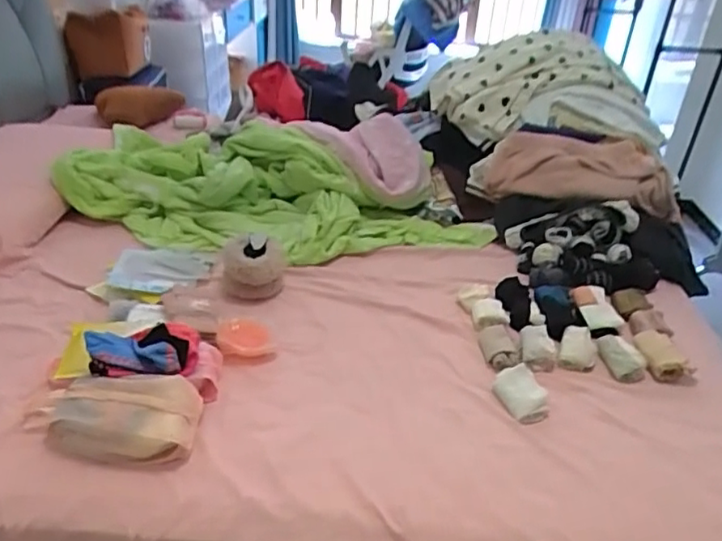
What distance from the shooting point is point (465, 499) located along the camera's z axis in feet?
3.065

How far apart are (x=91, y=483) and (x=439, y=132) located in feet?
4.342

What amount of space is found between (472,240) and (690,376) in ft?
2.120

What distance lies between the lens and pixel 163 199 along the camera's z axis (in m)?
1.724

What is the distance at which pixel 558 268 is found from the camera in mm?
1464

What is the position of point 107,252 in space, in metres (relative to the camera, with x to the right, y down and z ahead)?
(-0.643, -0.046, 1.538)

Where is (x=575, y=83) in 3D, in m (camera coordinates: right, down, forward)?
(0.604, -0.529, 1.712)

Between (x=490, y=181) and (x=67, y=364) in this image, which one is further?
(x=490, y=181)

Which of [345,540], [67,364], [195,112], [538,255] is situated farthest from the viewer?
[195,112]

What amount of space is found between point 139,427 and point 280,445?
0.230 meters

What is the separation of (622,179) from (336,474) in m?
1.043

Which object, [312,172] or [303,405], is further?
[312,172]

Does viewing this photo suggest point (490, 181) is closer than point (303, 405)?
No

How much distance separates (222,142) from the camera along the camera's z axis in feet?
6.632

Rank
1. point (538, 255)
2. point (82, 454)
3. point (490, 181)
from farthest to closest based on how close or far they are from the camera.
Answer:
point (490, 181) > point (538, 255) > point (82, 454)

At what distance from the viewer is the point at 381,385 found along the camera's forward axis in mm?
1146

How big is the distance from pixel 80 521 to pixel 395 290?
819 mm

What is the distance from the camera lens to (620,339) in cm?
123.9

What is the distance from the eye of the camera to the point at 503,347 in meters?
1.217

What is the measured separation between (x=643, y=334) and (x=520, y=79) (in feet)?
2.627

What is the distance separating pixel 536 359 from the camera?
47.09 inches

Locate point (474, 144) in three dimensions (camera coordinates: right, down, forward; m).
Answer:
(0.318, -0.352, 1.696)

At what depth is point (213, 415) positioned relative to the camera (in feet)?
3.498
